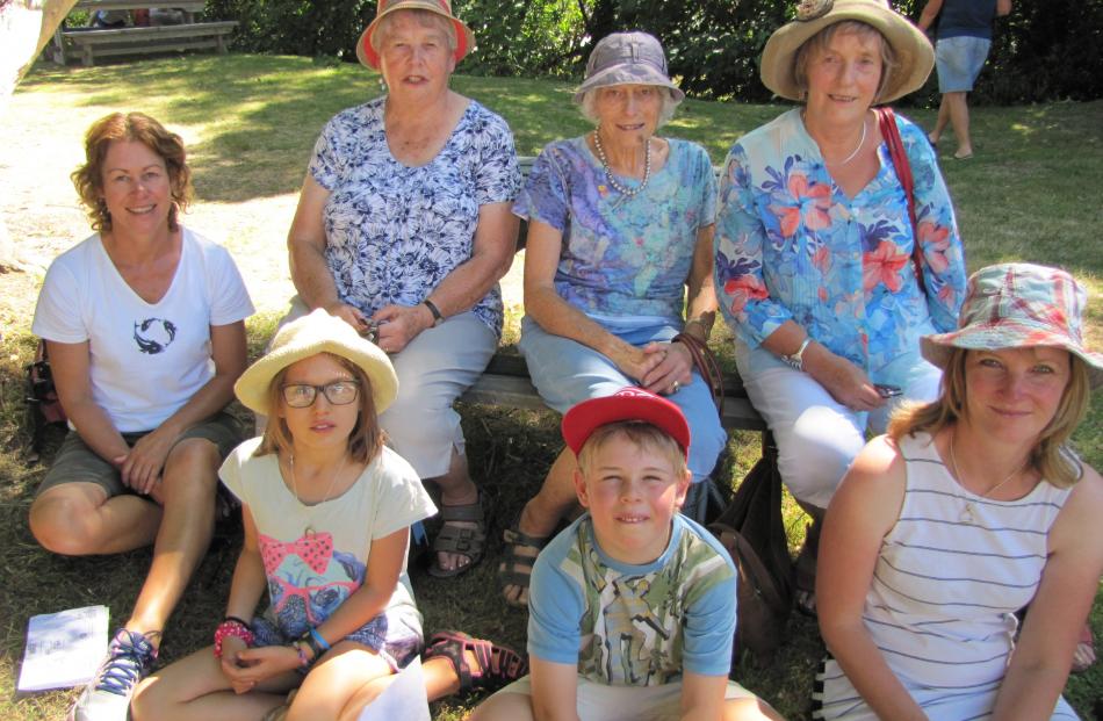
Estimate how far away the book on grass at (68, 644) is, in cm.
291.4
